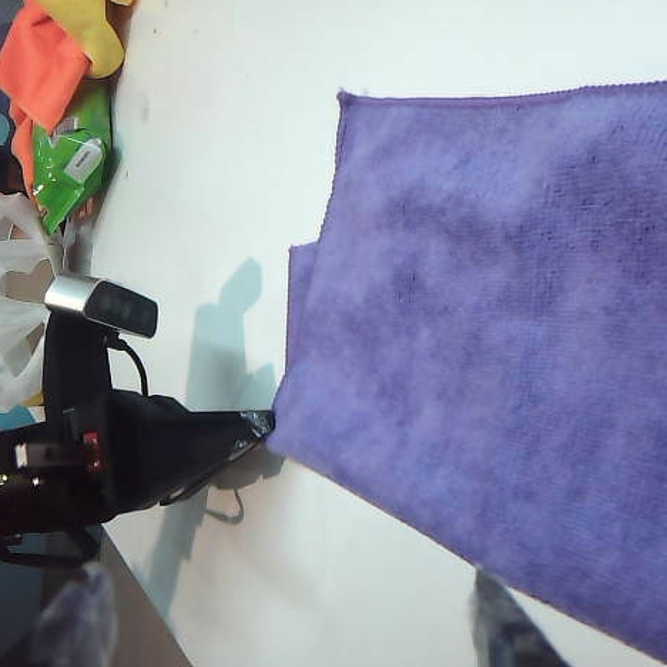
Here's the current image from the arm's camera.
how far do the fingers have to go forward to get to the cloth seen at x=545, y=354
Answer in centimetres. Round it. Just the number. 12
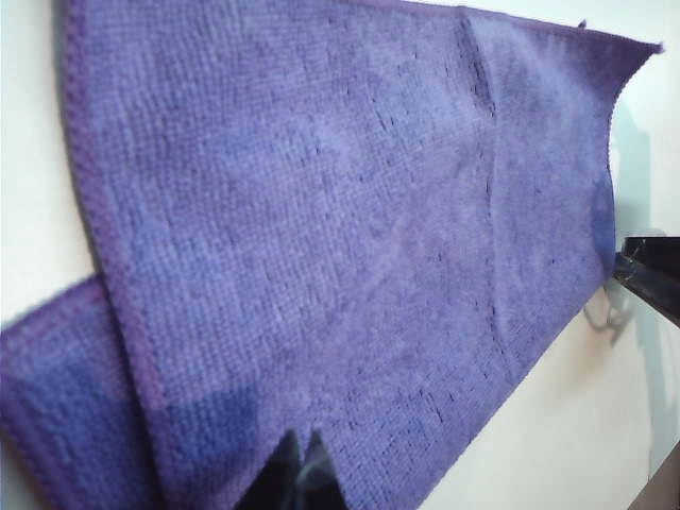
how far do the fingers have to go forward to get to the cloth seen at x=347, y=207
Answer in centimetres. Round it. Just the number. 7
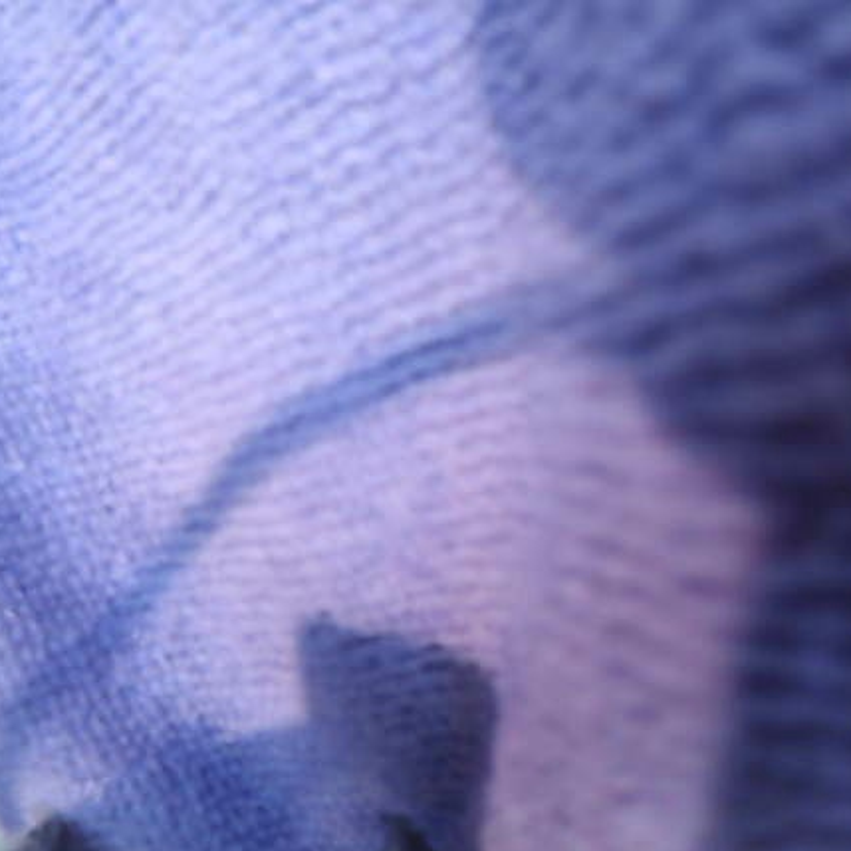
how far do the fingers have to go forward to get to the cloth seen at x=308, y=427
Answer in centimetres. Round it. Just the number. 2
